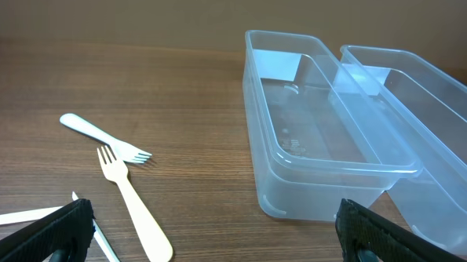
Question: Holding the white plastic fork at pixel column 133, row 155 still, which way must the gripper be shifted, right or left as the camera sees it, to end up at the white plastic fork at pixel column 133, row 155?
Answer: left

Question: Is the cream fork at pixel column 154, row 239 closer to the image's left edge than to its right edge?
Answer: yes

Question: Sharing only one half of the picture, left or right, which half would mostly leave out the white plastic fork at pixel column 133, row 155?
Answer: right

